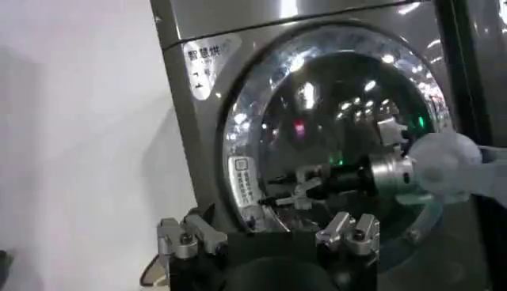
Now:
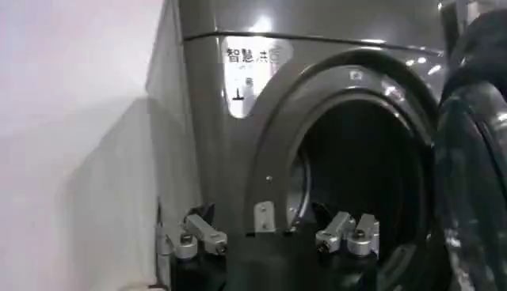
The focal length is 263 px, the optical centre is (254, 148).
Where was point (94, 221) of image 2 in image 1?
[161, 187]
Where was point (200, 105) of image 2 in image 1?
[177, 95]
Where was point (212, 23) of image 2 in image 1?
[177, 35]
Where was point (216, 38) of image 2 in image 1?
[180, 45]
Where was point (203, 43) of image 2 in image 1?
[173, 51]
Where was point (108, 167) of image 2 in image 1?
[165, 147]
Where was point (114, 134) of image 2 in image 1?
[166, 121]
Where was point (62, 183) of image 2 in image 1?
[137, 161]
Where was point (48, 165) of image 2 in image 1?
[127, 149]
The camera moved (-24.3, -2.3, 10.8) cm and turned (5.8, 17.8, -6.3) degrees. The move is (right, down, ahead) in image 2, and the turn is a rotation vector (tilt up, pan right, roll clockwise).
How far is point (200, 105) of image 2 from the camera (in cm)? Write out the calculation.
Same point in image 1: (177, 95)
Lens distortion: small
Without the rotation = (177, 95) rotated by (-5.8, -17.8, 6.3) degrees = (85, 102)
Parallax in x = 85 − 200 = -115 px
Pixels from centre = 85 − 254 = -169 px
Depth = (focal length × move right − pixels from centre × move ahead) ÷ parallax = (263 × (-24.3) − (-169) × 10.8) ÷ (-115) = (-6390.9 − (-1825.2)) ÷ (-115) = -4565.7 ÷ (-115) = 39.7 cm
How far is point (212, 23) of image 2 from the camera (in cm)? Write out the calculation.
Same point in image 1: (177, 35)
Lens distortion: small
Without the rotation = (177, 35) rotated by (-5.8, -17.8, 6.3) degrees = (96, 38)
Parallax in x = 96 − 212 = -116 px
Pixels from centre = 96 − 254 = -158 px
Depth = (focal length × move right − pixels from centre × move ahead) ÷ parallax = (263 × (-24.3) − (-158) × 10.8) ÷ (-116) = (-6390.9 − (-1706.4)) ÷ (-116) = -4684.5 ÷ (-116) = 40.4 cm
